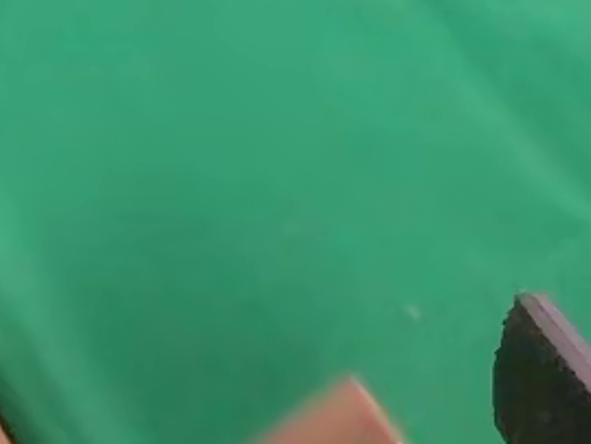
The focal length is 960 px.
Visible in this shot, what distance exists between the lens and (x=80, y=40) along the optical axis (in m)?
0.441

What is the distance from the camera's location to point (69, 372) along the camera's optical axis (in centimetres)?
41.5

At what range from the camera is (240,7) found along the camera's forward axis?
455 mm

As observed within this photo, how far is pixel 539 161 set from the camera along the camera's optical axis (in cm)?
46.0

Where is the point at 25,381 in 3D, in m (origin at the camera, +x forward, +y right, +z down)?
(0.412, -0.121, 0.071)

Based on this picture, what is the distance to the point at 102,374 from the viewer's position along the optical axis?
0.417m

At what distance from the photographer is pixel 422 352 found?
1.433 feet

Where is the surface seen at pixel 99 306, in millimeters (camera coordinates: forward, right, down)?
(422, -89, 38)

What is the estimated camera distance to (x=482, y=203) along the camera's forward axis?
0.453 metres

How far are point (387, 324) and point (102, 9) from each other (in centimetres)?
19.5

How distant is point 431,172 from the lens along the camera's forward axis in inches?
17.83

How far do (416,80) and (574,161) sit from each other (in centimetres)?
8.0

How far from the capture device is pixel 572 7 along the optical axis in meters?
0.476

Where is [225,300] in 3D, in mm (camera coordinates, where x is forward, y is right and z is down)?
(430, -33, 35)
